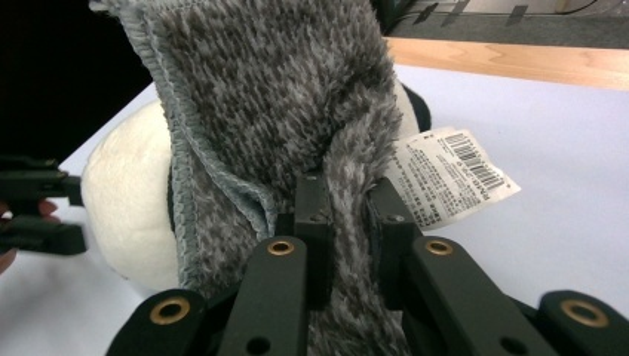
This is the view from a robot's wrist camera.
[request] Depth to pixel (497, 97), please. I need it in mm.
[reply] 262 millimetres.
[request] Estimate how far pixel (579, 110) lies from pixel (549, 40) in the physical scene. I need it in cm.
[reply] 122.5 centimetres.
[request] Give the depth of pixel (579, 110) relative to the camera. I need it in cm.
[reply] 23.0 centimetres.
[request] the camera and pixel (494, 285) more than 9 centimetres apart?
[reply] No.
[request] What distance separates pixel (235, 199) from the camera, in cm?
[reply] 9.9 centimetres.
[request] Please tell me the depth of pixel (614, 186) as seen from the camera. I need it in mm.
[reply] 193 millimetres.
